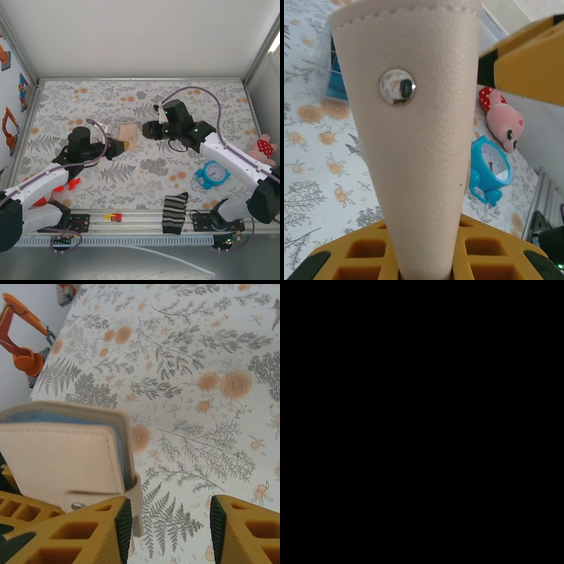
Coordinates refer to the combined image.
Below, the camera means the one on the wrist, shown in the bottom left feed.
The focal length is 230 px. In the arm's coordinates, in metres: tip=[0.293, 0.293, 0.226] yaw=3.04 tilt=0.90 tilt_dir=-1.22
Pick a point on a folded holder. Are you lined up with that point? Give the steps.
Folded holder: at (58, 453)
Spot straight below the gripper: (258, 501)
Gap right in the image ≈ -0.058 m
Gap up in the image ≈ 0.026 m
Image right, in the arm's axes = (cos(yaw), sin(yaw)) = (cos(3.04), sin(3.04)) = (-0.995, 0.101)
Image up, in the arm's axes = (-sin(yaw), cos(yaw)) = (-0.101, -0.995)
Move = gap right · image right + gap up · image up = -0.058 · (-0.995, 0.101) + 0.026 · (-0.101, -0.995) = (0.055, -0.032) m
Target = tip + move = (0.293, 0.293) + (0.055, -0.032) = (0.348, 0.261) m
Length of the move = √(0.055² + (-0.032)²) = 0.064 m
Lined up (within 0.02 m)? 0.064 ≥ 0.02, so no
